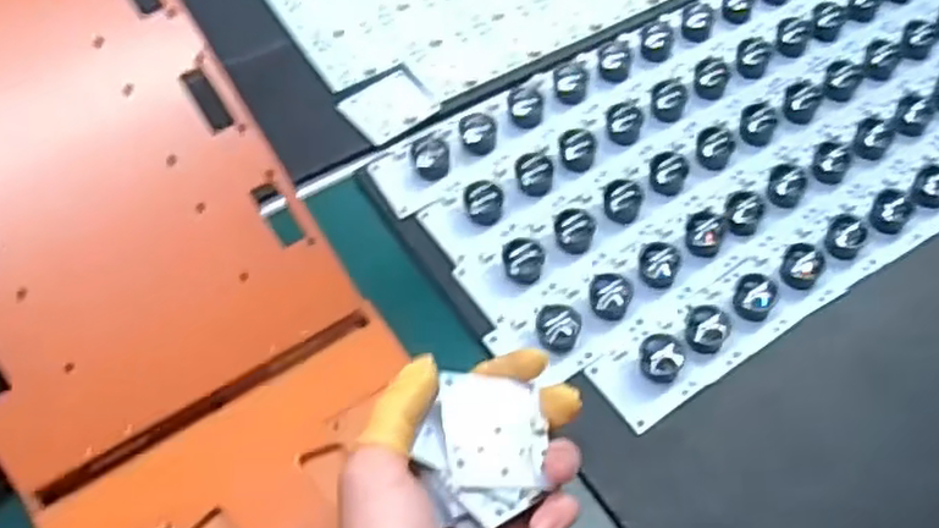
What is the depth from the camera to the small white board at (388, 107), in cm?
49.5
